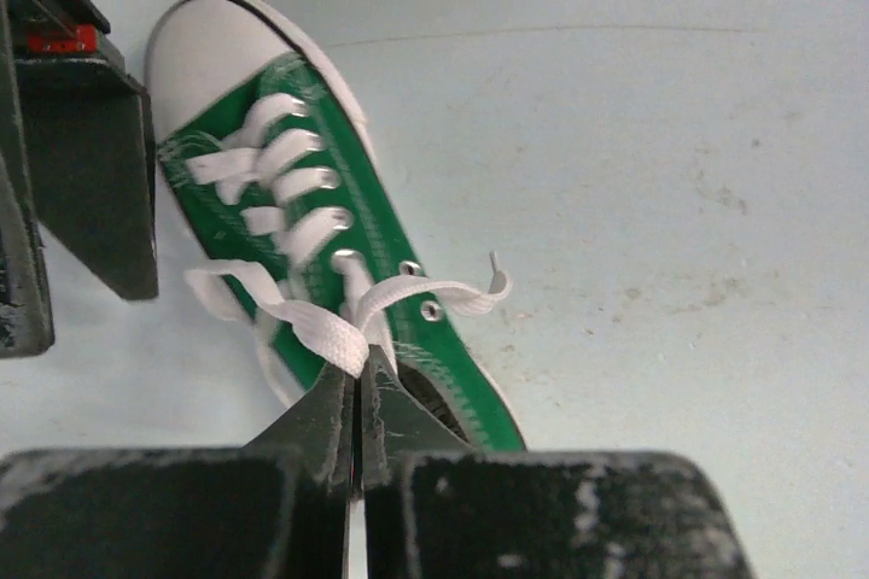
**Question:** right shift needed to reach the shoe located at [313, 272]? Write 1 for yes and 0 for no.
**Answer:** 0

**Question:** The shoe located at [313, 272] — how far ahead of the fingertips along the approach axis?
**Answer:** 0.042 metres

